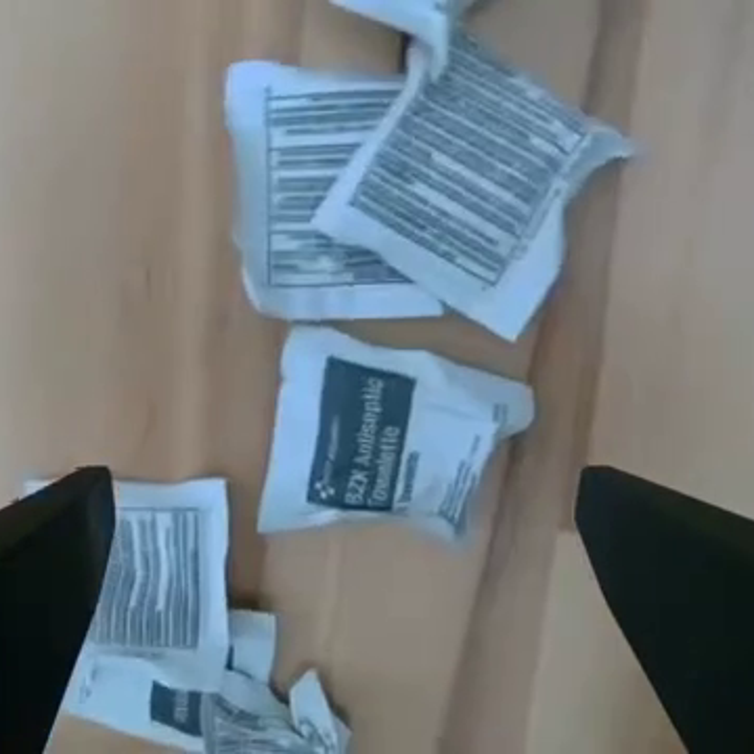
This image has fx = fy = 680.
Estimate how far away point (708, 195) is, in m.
0.136
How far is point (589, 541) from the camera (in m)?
0.106
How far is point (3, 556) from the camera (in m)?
0.073
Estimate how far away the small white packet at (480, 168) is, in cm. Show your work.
True size ≈ 4.4 cm
Endpoints: (415, 281), (532, 80)
Size in the image = √((532 - 415)² + (281 - 80)²) = 233 px
Distance = focal length × true size / size in the image = 680 × 4.4 / 233 = 12.8 cm
